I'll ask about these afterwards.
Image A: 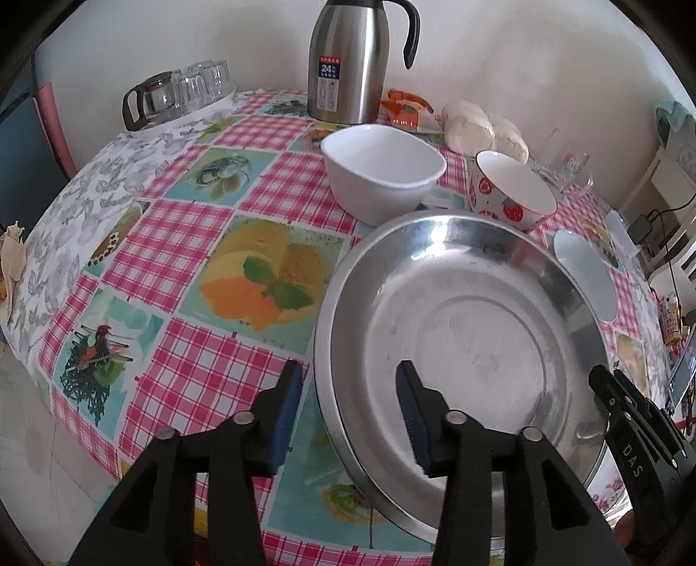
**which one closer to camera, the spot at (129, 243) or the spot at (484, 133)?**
spot at (129, 243)

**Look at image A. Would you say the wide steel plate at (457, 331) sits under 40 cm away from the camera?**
Yes.

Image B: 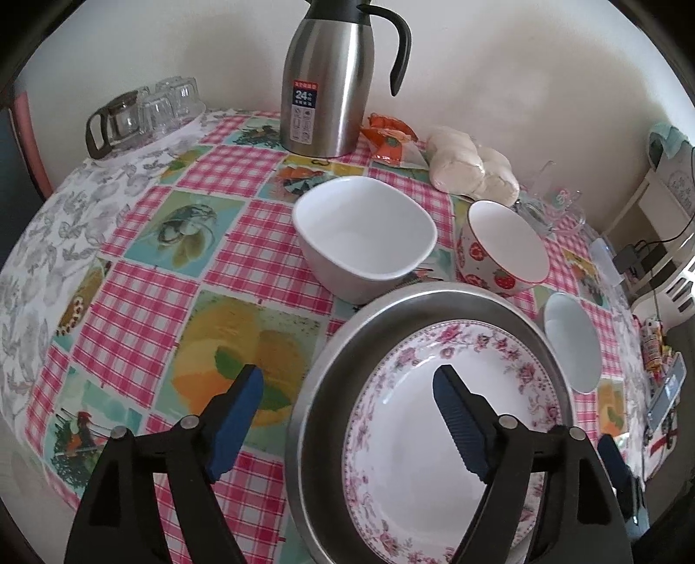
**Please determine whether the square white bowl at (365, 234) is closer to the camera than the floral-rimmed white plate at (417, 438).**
No.

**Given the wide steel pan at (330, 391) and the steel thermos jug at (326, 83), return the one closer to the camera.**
wide steel pan

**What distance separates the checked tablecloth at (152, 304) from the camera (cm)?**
20.1

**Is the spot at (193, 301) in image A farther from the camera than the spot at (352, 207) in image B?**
No.

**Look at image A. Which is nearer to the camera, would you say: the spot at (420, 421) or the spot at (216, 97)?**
spot at (420, 421)

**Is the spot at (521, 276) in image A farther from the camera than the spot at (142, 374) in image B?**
Yes.

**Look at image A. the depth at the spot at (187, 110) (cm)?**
36.7

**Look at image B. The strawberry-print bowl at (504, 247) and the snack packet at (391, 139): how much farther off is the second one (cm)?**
5.9

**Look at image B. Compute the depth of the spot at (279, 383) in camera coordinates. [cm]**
19.1

